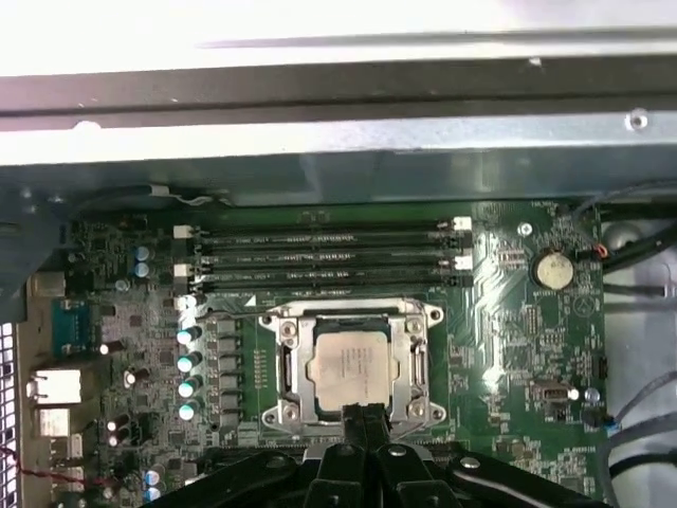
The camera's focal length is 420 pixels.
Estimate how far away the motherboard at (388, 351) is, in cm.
23.1
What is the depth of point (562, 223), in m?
0.23
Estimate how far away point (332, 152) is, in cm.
8.7
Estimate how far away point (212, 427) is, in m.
0.23
